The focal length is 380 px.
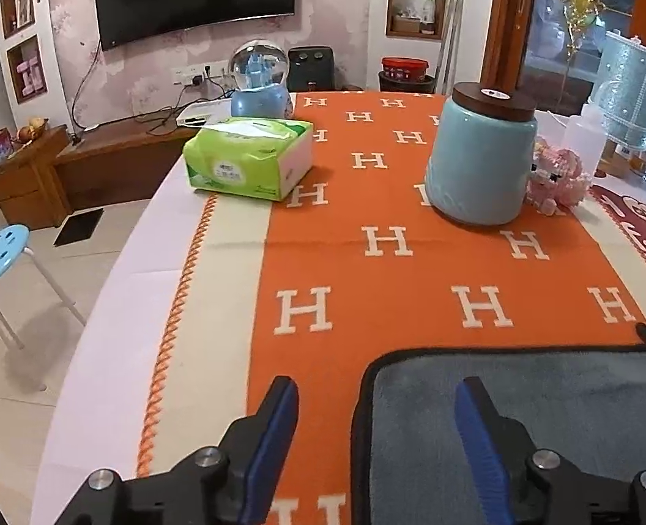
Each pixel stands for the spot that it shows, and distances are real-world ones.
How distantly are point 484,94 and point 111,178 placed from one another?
2.039m

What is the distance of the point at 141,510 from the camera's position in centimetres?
6.2

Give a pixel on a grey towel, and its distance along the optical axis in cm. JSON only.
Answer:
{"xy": [577, 428], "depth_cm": 19.6}

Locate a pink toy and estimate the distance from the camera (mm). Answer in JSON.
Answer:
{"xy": [558, 177], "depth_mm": 382}

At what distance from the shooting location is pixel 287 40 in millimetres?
1745

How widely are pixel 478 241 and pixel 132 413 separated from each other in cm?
35.6

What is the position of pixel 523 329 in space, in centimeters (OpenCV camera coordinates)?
(16.7, 5.5, 28.0)

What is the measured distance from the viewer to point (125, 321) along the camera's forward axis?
0.306m

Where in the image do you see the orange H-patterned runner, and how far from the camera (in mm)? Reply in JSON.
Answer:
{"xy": [375, 268], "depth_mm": 340}

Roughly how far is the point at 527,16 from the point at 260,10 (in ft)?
4.117

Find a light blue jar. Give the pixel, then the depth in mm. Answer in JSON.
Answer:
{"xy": [482, 158], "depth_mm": 334}

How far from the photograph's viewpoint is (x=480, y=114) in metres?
0.316

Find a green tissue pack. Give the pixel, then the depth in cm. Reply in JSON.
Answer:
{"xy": [249, 156], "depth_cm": 40.0}

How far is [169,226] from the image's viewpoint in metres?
0.409

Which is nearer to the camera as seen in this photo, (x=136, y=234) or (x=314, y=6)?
(x=136, y=234)

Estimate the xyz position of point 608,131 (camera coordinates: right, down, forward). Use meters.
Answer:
(0.466, -0.235, 0.469)

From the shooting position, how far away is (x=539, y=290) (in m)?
0.312

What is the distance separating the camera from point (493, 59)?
124.8cm

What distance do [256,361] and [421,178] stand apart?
31.6 centimetres

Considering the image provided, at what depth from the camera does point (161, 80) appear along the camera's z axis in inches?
72.61

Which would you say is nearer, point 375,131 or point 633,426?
point 633,426
